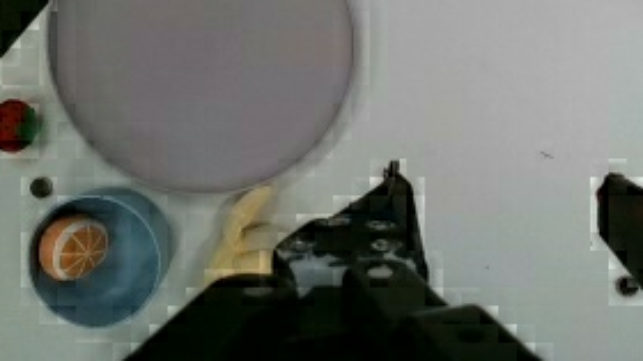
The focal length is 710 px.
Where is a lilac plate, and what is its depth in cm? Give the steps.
Pixel: (200, 40)
Endpoints: (49, 40), (354, 40)
Span in the image = 354 − 49 = 305 px
True span ≈ 22.7 cm
Distance = focal length × true span / span in the image = 710 × 22.7 / 305 = 52.8 cm
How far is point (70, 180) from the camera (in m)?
0.545
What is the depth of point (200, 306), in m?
0.101
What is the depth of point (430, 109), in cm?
55.4
